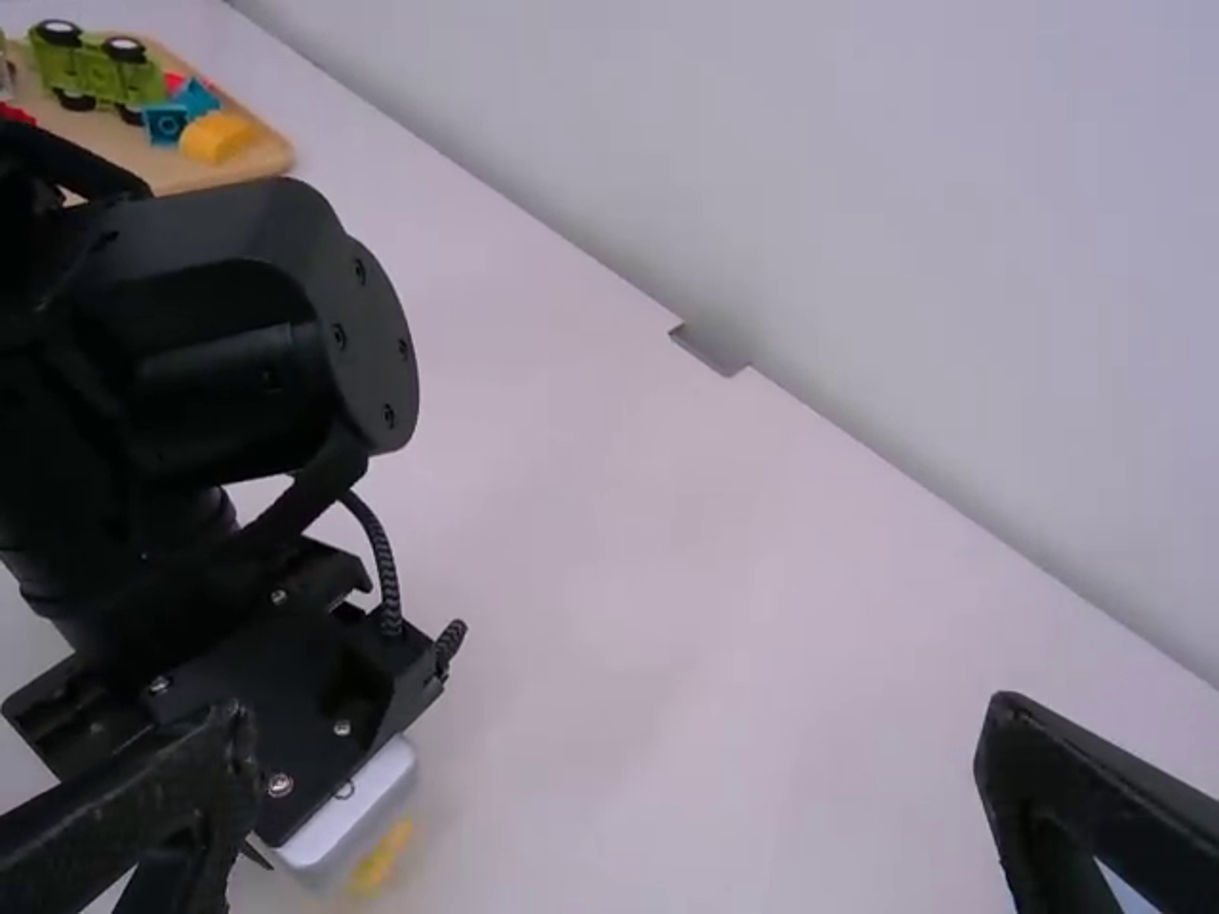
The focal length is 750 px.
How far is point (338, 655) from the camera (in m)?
0.21
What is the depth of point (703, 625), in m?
0.42
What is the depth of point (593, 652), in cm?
39.3
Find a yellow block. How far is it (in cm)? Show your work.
Location: (214, 138)
Opposite edges: (188, 155), (242, 118)
Apparent span = √((242 - 188)² + (155 - 118)²) = 65 px
True span ≈ 5.6 cm
Distance from the camera = focal length · true span / apparent span = 750 · 5.6 / 65 = 64.6 cm
